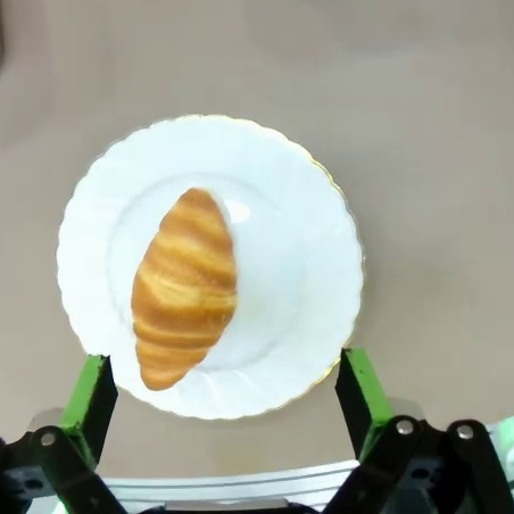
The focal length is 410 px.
Taking depth into account, what's the distance between the bread located at (184, 285) and the white plate located at (298, 251)? I need it in cm. Return JSON.
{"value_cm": 8.0}
What is the longest measurement of the bread? I need it in cm. Return JSON.
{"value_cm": 12.6}
Do you know how wide the bread is? I need it in cm. Return JSON.
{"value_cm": 6.6}
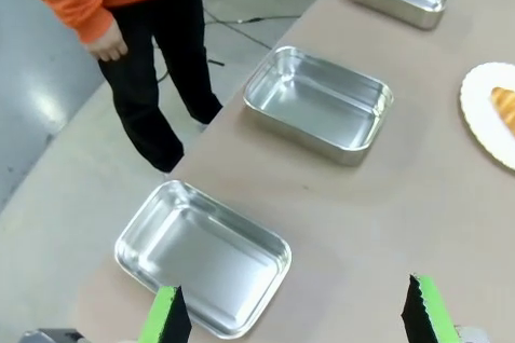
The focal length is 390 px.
Taking depth into account, what's the distance between the white plate located at (485, 122) and the container located at (328, 107)? I need it in cm. Return JSON.
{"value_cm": 24.7}
What is the longest measurement of the container located at (328, 107)? I need it in cm. Return JSON.
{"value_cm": 18.8}
